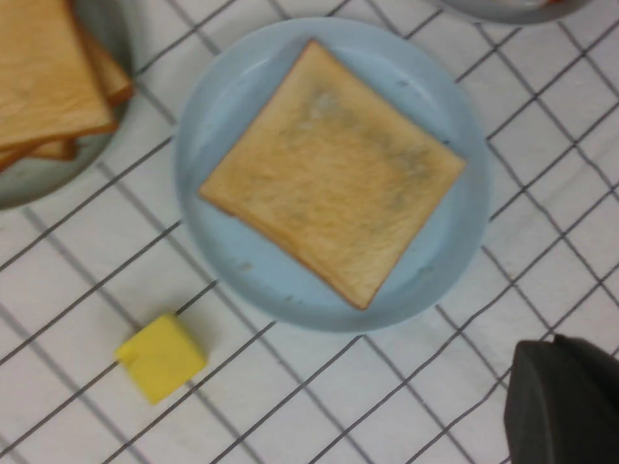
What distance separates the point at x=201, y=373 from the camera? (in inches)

The point at x=201, y=373 sits about 13.4 in away.

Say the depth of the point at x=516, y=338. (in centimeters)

That's 36.9 cm.

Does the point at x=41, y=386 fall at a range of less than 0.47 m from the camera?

yes

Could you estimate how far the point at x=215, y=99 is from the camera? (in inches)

The camera is 13.4 in from the point at x=215, y=99.

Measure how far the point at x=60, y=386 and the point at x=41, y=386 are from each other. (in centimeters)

It comes to 1.0 cm.

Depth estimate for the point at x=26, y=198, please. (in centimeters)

Close to 31.7 cm.

